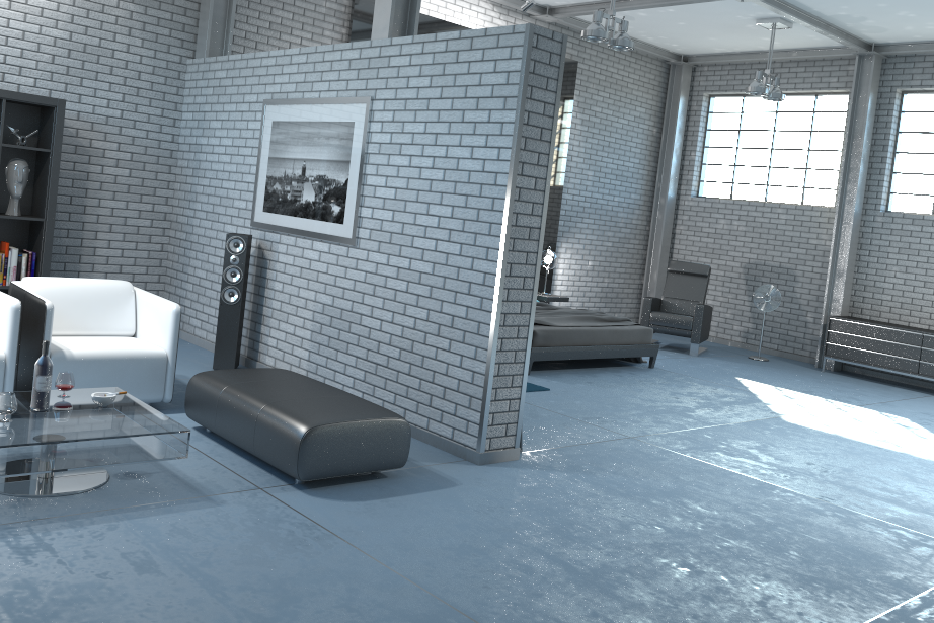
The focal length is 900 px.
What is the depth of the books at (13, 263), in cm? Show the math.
Opposite edges: (12, 246), (10, 284)
Physical span ≈ 29.2 cm
Span in the image = √((12 - 10)² + (284 - 246)²) = 38 px
Distance = focal length × physical span / span in the image = 900 × 29.2 / 38 = 691.6 cm
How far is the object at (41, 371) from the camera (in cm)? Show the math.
Opposite edges: (45, 340), (39, 412)
Physical span ≈ 32.8 cm
Span in the image = √((45 - 39)² + (412 - 340)²) = 72 px
Distance = focal length × physical span / span in the image = 900 × 32.8 / 72 = 410.0 cm
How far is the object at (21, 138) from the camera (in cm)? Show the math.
Opposite edges: (6, 127), (38, 130)
Physical span ≈ 25.1 cm
Span in the image = √((38 - 6)² + (130 - 127)²) = 32 px
Distance = focal length × physical span / span in the image = 900 × 25.1 / 32 = 705.9 cm
